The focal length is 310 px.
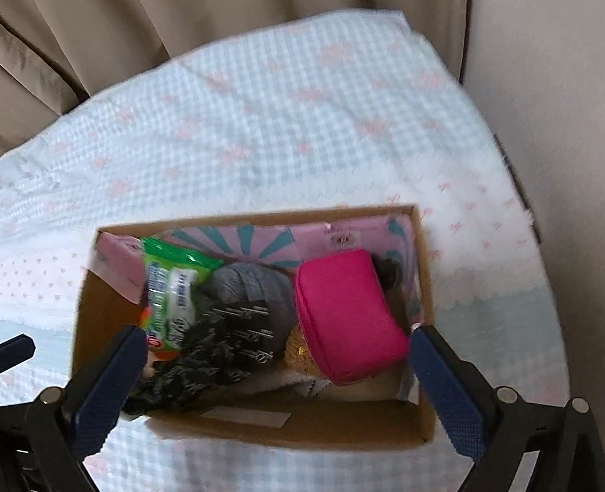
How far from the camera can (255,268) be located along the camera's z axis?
264 mm

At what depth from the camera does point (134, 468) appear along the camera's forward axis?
0.836 feet

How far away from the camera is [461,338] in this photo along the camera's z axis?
0.835 feet

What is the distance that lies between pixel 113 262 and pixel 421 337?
30.8cm

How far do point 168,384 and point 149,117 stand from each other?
460mm

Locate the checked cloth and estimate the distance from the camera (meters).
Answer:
[225,136], 0.416 meters

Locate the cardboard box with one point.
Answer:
(300, 432)

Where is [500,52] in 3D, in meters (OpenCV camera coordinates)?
(0.386, -0.355, 0.412)

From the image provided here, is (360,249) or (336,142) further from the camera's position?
(336,142)

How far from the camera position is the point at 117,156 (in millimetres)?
466

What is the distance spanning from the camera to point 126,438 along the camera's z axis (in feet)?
0.896

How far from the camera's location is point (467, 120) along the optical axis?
34.9 centimetres

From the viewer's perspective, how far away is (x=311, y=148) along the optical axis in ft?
1.244

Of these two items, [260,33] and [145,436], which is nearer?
[145,436]

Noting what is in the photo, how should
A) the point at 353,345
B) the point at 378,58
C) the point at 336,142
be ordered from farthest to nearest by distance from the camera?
the point at 378,58 → the point at 336,142 → the point at 353,345

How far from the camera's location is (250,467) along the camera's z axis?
0.794 feet

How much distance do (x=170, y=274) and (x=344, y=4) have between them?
643 mm

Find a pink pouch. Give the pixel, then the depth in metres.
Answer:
(346,313), 0.213 metres

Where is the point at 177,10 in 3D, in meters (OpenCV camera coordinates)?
(-0.261, -0.519, 0.497)

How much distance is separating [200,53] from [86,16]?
343 millimetres
